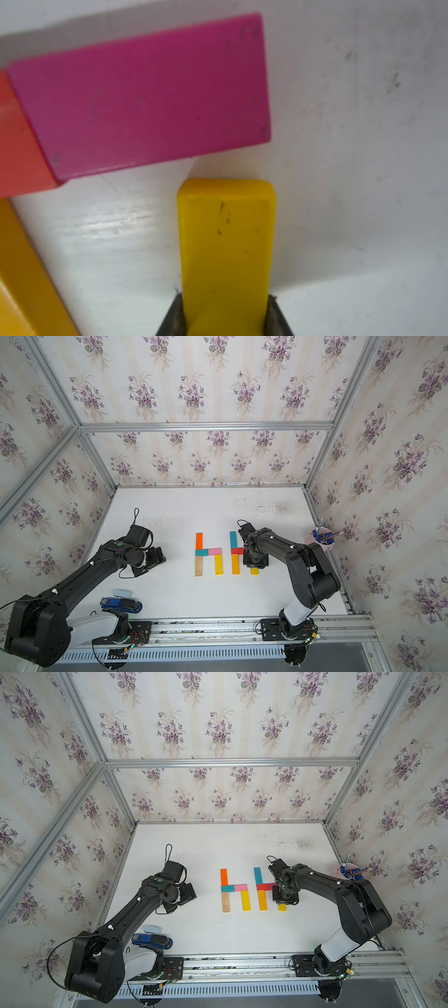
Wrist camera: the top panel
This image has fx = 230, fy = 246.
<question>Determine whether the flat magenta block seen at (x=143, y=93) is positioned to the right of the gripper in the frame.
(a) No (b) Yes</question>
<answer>(a) No</answer>
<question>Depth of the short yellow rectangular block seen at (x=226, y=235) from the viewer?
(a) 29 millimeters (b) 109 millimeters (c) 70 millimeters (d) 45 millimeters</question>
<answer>(c) 70 millimeters</answer>
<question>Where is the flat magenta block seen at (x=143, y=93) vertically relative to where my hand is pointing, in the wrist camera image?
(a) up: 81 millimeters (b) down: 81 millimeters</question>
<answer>(a) up: 81 millimeters</answer>
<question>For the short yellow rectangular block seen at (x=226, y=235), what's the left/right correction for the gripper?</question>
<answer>right: 2 millimeters</answer>
